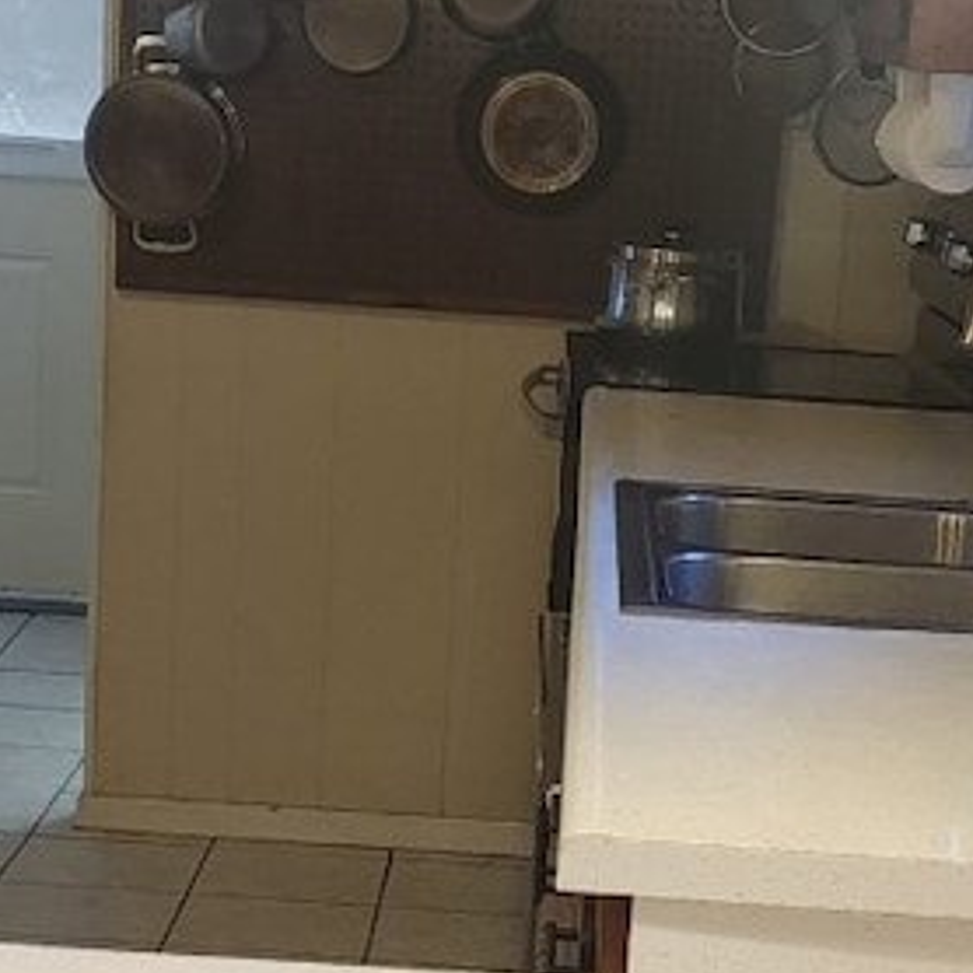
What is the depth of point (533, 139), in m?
4.945
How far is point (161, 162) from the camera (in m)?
4.957
